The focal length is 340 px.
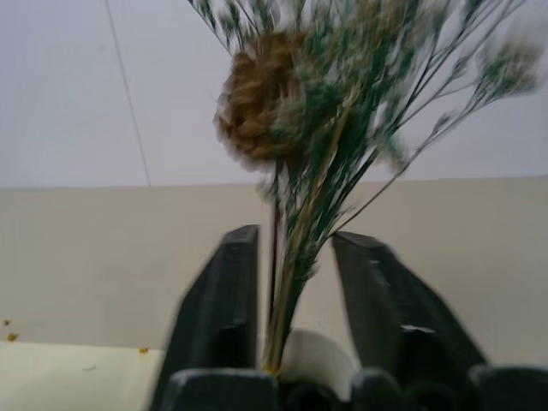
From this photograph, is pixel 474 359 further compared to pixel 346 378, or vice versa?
pixel 346 378

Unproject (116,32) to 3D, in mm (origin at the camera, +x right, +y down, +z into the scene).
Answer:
(-250, -278, 547)

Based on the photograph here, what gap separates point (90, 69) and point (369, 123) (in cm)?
62.7

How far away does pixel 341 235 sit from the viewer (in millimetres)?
111

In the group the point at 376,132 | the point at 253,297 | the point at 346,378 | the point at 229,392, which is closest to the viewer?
the point at 229,392

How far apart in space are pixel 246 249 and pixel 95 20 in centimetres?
61.4

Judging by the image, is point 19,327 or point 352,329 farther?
point 19,327

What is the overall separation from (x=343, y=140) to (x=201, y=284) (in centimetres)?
5.7

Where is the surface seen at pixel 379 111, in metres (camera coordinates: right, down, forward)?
(0.030, -0.026, 0.094)

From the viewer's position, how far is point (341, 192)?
0.103 m

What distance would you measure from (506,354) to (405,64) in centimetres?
30.3

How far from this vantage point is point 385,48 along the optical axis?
8.7 centimetres

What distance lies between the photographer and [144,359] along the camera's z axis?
0.301 meters

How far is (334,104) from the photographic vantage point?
94 mm

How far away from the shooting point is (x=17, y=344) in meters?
0.325

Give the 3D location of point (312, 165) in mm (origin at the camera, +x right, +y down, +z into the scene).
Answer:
(12, -11, 99)

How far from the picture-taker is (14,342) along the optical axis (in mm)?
327

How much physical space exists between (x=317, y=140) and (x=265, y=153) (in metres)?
0.016

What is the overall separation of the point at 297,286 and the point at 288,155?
0.137ft

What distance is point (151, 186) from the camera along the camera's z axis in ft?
2.184

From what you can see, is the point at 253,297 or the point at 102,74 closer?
the point at 253,297

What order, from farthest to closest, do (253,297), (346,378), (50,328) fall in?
(50,328) → (346,378) → (253,297)

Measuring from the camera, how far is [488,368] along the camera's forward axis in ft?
0.168
